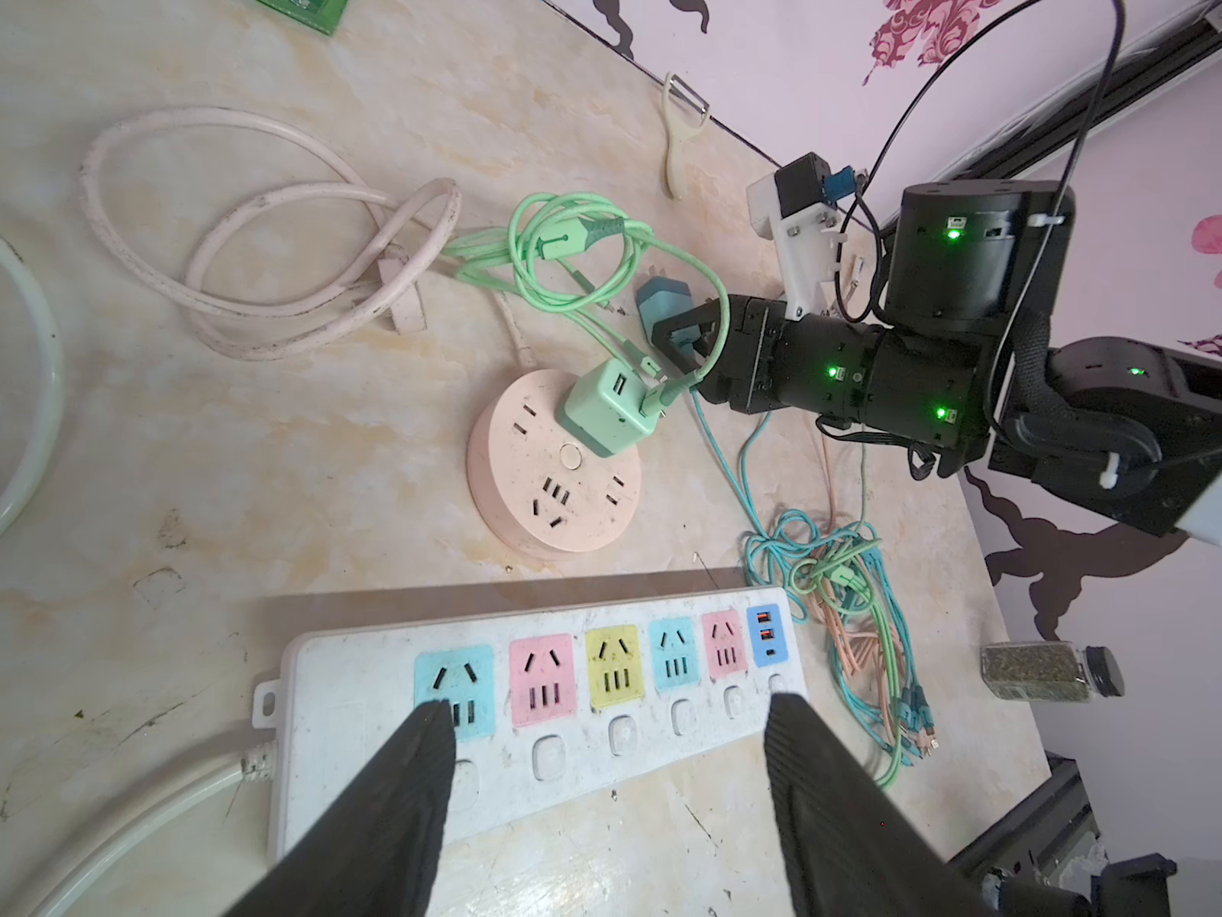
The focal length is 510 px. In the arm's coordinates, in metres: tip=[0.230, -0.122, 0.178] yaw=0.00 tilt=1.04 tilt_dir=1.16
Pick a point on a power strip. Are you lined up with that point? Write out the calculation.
Power strip: at (586, 695)
Going straight down, the gripper lands at: (380, 714)
Gap right in the image ≈ 0.088 m
Gap up in the image ≈ 0.006 m
Image right, in the arm's axes = (cos(yaw), sin(yaw)) = (cos(0.00), sin(0.00)) = (1.000, 0.000)
Image up, in the arm's axes = (-sin(yaw), cos(yaw)) = (0.000, 1.000)
Move = gap right · image right + gap up · image up = 0.088 · (1.000, 0.000) + 0.006 · (0.000, 1.000) = (0.088, 0.006) m
Goal = tip + move = (0.230, -0.122) + (0.088, 0.006) = (0.318, -0.116) m
Distance to move = √(0.088² + 0.006²) = 0.088 m
Lined up (within 0.02 m)? 0.088 ≥ 0.02, so no
